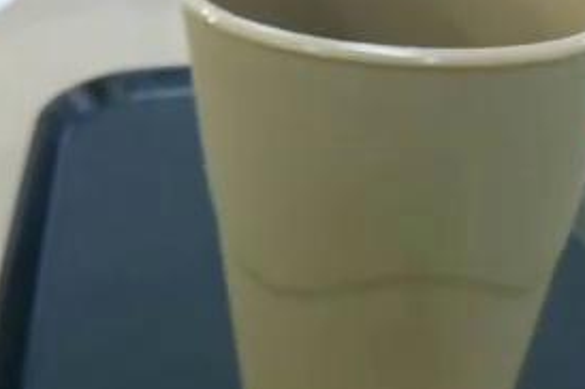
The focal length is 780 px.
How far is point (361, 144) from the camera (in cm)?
11.5
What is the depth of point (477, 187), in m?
0.118
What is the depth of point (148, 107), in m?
0.440
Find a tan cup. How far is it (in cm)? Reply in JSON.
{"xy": [402, 75], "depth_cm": 10.6}
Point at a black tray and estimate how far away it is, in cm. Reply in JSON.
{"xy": [107, 377], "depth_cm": 27.5}
